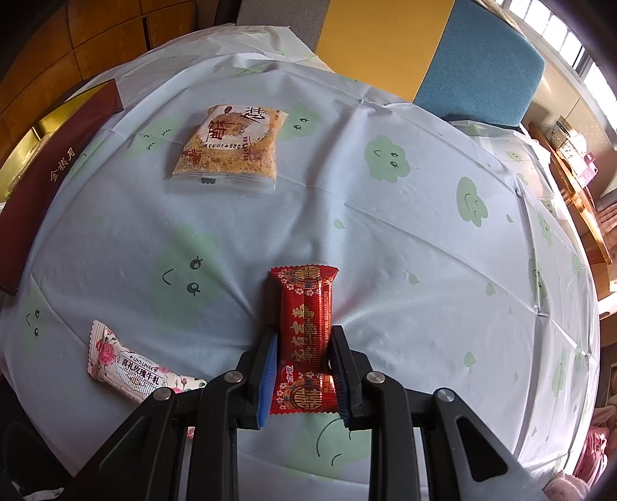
Between point x=263, y=311 and point x=240, y=131, which is at greater depth? Point x=240, y=131 is further away.
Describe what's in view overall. A black gripper is reaching over a table covered with a wrinkled pale plastic cloth, with a red wrapped snack bar at its fingers. A clear packet with tan contents and a white floral wrapped bar also lie on the cloth, and a dark open box with a gold interior sits at the left edge. Chair backs in yellow and blue and a small wooden stand are in the background.
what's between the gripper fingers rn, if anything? A red wrapped snack bar with gold markings is between the fingers.
What's the depth to point x=295, y=368? Roughly 0.107 m.
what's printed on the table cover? Green cloud-like shapes with smiley faces
